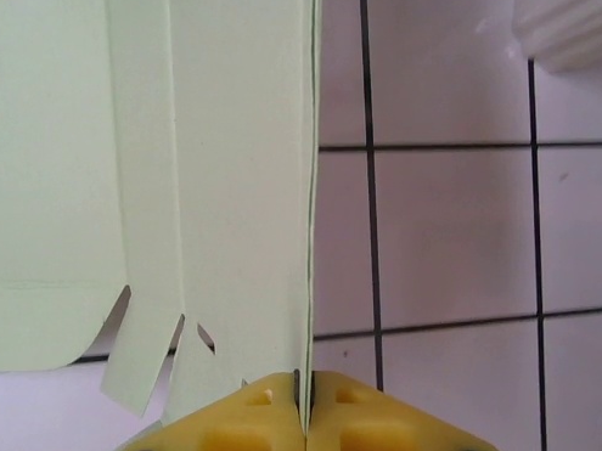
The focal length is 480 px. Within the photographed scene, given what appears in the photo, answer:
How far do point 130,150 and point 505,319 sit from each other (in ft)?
0.73

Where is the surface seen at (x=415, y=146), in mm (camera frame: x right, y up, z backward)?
(63, 43, -264)

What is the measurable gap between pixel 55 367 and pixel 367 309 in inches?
6.20

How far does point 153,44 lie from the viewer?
198mm

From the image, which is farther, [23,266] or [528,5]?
[528,5]

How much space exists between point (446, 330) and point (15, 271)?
0.730 ft

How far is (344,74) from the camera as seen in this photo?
0.26 m

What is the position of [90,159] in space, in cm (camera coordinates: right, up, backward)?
(-9.6, 3.0, -21.7)

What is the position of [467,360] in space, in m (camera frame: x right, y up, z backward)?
(0.094, -0.076, -0.272)

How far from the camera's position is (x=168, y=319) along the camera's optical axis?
21.0cm

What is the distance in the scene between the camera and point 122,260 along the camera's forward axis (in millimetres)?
222

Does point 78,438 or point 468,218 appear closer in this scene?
point 78,438

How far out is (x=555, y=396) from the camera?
0.930 feet

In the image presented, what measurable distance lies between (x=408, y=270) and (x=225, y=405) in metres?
0.20

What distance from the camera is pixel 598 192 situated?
0.29m

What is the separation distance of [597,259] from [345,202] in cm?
16.0

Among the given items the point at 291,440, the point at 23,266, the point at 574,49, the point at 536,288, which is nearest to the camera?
the point at 291,440

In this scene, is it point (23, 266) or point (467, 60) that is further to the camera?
point (467, 60)

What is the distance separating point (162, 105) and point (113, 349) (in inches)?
4.55

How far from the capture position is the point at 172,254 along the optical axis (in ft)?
0.68

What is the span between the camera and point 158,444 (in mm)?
65

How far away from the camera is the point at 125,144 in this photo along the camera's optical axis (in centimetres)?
21.5

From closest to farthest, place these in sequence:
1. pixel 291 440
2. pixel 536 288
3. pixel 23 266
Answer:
pixel 291 440, pixel 23 266, pixel 536 288
